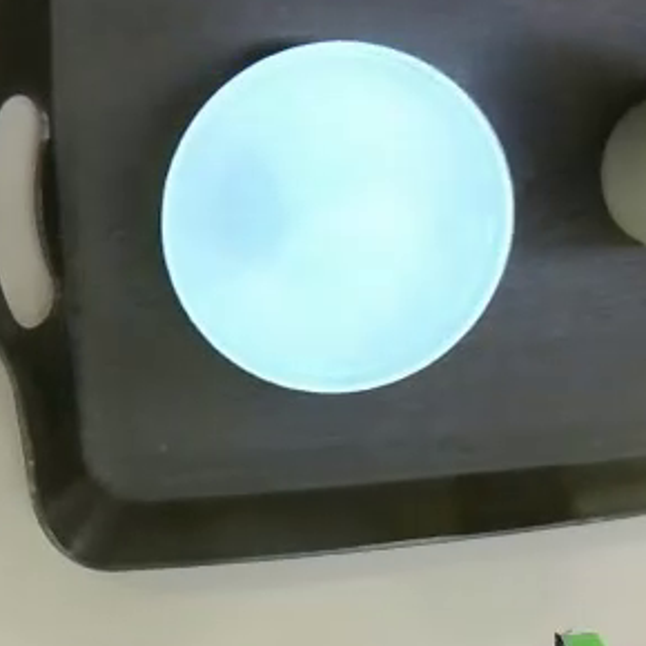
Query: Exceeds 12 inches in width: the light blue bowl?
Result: no
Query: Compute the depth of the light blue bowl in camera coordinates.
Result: 11.7 inches
